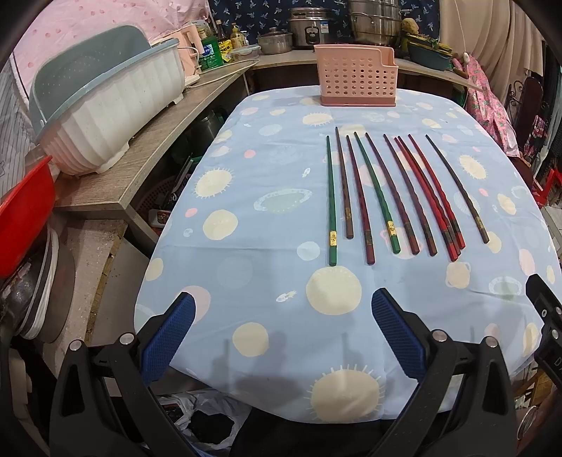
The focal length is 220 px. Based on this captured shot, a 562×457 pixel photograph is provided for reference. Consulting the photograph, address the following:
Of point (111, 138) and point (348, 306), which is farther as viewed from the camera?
point (111, 138)

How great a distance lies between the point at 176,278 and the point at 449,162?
0.450m

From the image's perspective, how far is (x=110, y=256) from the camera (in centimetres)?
29.5

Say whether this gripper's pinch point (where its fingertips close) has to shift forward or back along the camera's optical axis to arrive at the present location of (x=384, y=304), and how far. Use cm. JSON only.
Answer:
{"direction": "back", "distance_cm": 3.6}

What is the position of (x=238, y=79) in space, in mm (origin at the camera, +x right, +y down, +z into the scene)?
(-178, -609, 722)

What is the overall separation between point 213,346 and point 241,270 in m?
0.088

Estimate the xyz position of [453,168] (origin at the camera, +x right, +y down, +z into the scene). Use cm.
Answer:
(28.5, -9.8, 26.4)

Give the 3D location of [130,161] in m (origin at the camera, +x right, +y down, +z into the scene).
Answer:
(-0.276, -0.121, 0.311)

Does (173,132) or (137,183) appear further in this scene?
(173,132)

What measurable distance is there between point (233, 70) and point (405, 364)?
2.717 feet

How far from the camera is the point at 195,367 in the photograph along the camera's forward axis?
0.172m

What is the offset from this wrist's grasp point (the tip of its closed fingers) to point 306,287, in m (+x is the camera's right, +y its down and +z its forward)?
(0.024, 0.024, 0.077)

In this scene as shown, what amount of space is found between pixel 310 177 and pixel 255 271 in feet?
0.499

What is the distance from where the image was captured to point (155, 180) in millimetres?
673

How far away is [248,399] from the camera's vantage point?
0.150 m

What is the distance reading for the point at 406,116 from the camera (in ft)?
1.217

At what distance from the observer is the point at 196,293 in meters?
0.220

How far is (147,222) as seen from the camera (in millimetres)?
560

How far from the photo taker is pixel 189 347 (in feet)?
0.606

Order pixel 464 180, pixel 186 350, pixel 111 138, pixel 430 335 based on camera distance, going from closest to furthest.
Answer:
pixel 430 335 < pixel 186 350 < pixel 464 180 < pixel 111 138

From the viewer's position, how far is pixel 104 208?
0.263 m

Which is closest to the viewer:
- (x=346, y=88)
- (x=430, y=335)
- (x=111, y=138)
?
(x=430, y=335)

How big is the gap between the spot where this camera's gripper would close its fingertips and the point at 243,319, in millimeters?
94

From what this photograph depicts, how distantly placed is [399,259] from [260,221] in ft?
0.550

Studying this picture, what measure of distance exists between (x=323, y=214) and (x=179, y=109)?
440 mm

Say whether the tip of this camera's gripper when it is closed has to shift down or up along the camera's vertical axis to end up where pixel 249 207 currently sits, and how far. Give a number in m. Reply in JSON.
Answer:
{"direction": "up", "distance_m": 0.061}

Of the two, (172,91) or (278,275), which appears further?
(172,91)
